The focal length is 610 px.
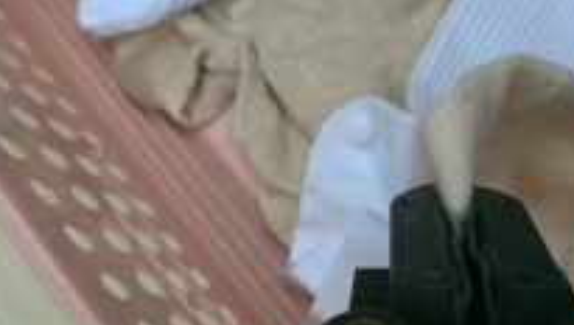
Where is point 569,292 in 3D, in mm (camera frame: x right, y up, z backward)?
(36, -17, -72)

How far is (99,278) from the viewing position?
15.1cm

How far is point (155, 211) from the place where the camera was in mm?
211

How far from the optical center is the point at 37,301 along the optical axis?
23.6 cm

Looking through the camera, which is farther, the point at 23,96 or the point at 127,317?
the point at 23,96

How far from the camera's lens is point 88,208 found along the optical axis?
0.178 m

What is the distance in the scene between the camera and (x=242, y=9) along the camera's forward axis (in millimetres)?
224

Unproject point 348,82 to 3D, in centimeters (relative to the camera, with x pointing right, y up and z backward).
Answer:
(2.0, 2.5, -19.5)

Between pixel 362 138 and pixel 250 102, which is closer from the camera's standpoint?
pixel 362 138

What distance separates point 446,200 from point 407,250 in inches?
1.19

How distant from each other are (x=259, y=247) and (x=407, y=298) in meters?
0.140

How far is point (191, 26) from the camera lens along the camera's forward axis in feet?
0.723

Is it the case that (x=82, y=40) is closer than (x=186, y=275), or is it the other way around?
(x=186, y=275)

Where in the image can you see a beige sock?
(536,127)

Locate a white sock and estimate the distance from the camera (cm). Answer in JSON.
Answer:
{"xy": [354, 200], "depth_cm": 19.0}

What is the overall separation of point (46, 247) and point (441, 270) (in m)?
0.097

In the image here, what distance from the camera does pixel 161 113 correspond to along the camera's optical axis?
0.233m

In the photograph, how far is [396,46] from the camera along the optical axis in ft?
0.650

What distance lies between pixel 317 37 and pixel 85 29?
82 mm
